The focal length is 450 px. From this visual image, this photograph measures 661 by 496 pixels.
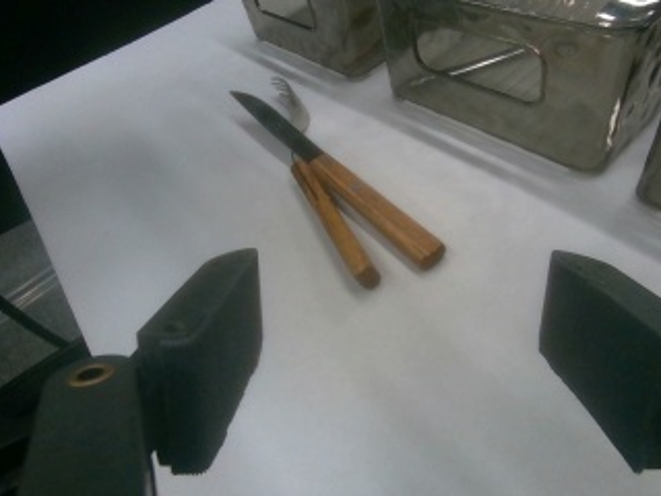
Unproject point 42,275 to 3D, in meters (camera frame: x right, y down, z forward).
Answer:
(-0.800, 0.078, 1.301)

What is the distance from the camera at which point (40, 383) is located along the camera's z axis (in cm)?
40.2

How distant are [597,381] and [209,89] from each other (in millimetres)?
369

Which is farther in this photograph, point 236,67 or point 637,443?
point 236,67

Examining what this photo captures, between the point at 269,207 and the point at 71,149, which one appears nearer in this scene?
the point at 269,207

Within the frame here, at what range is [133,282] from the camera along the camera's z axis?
257 mm

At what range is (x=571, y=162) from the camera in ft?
0.728

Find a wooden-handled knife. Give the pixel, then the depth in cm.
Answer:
(337, 176), 24.8 cm

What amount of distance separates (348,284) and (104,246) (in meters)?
0.161

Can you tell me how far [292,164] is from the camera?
26.7cm

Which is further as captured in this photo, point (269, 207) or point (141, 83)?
point (141, 83)

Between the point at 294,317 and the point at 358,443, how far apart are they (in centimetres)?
6.7

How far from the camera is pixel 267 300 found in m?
0.225

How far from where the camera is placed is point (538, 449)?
15.3cm

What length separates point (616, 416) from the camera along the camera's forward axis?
0.240 feet

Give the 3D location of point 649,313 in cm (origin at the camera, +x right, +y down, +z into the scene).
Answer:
(5.1, 1.0, 6.8)

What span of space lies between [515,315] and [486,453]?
59mm

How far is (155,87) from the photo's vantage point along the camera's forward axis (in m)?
0.403
